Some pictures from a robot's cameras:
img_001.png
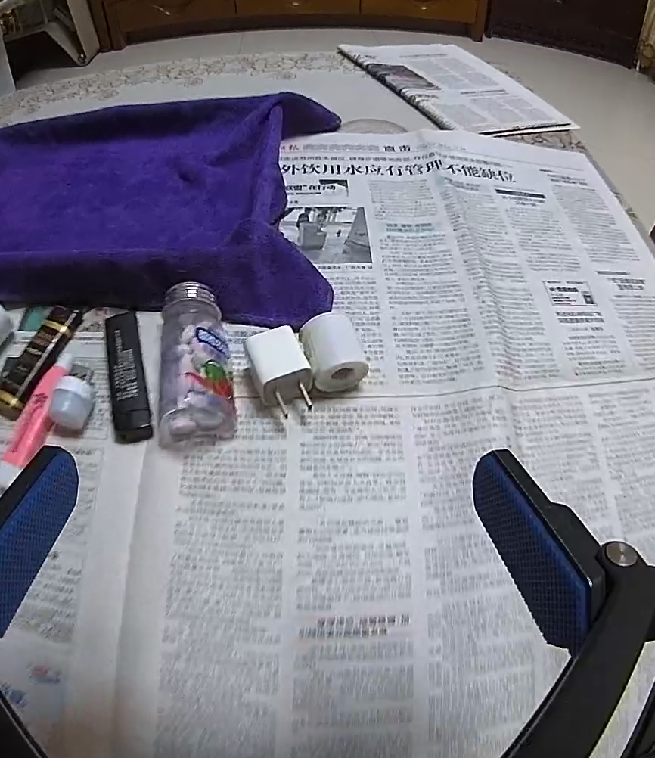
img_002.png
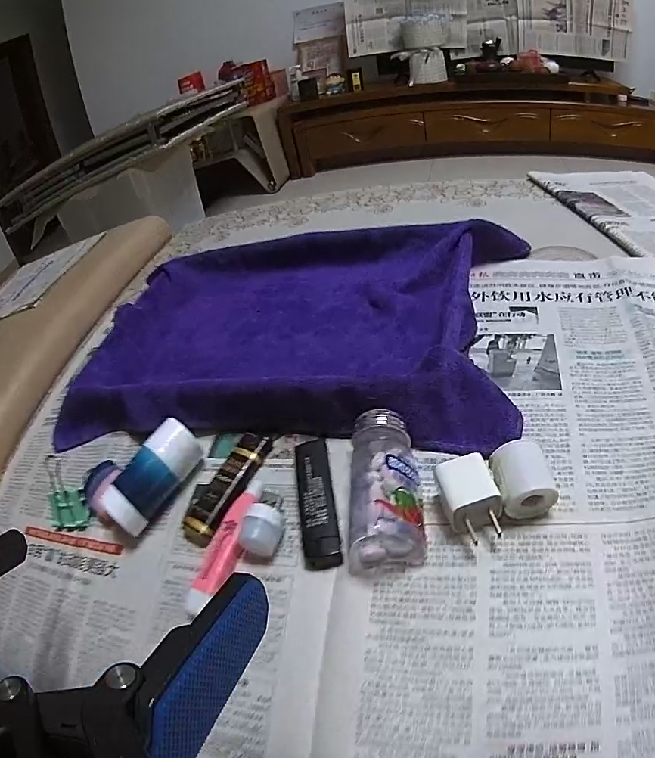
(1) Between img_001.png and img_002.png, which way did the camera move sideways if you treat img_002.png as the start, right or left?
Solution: Right.
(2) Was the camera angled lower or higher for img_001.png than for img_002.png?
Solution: Lower.
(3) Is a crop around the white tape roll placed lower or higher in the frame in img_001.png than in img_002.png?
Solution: Higher.
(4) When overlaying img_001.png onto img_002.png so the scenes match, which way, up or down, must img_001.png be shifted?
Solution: Down.
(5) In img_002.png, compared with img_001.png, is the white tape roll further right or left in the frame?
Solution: Right.
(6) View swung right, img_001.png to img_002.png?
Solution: No.
